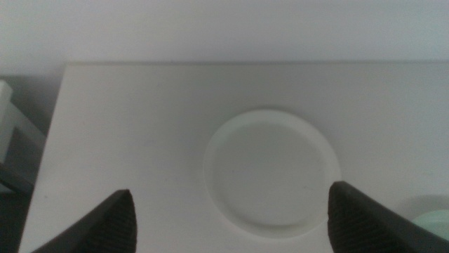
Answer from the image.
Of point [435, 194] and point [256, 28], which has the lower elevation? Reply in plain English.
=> It's point [435, 194].
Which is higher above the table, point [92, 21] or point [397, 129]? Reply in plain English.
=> Point [92, 21] is higher.
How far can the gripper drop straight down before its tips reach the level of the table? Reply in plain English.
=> The tips are 29 cm up.
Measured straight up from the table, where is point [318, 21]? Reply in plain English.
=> It's 8 cm up.
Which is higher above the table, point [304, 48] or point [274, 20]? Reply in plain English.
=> It's point [274, 20].
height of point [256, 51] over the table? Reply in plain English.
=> Its height is 2 cm.
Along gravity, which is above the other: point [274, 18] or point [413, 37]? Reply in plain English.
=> It's point [274, 18].
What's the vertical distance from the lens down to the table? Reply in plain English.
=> It's 41 cm up.
